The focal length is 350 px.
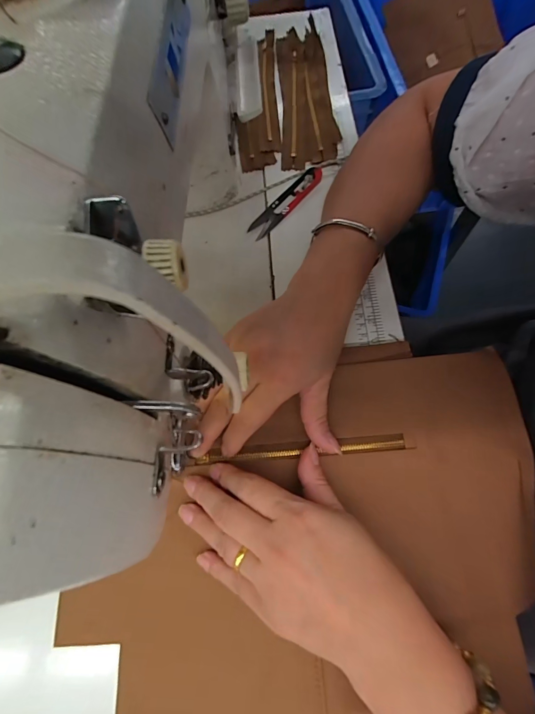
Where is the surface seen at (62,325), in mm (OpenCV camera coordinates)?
(-52, -8, 88)

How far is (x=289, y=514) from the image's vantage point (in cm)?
21.7

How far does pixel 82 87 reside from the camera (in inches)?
4.40

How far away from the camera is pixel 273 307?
0.880ft

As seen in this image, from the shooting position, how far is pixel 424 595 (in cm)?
23.7

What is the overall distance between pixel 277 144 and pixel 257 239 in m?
0.133

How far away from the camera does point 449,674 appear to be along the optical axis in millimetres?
179

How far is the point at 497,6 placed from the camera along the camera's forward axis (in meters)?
0.679

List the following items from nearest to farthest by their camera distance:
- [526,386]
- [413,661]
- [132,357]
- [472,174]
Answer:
1. [132,357]
2. [413,661]
3. [472,174]
4. [526,386]

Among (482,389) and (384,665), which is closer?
(384,665)

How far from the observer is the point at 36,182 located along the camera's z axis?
0.315 ft

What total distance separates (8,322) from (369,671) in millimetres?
234

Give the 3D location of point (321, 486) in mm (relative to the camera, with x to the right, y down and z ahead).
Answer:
(40, 94, 252)

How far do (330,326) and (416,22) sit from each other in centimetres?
71.5

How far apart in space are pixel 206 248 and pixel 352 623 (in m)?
0.324

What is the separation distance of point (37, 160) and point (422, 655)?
0.270 m

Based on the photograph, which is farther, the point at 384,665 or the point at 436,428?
the point at 436,428

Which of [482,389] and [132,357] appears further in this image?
[482,389]

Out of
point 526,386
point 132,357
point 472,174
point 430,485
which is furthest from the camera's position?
point 526,386

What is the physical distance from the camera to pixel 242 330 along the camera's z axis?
261mm

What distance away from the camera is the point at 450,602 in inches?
9.28

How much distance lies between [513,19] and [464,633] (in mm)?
1056

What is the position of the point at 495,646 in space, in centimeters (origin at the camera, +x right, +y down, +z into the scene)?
(14.9, 18.9, 22.7)
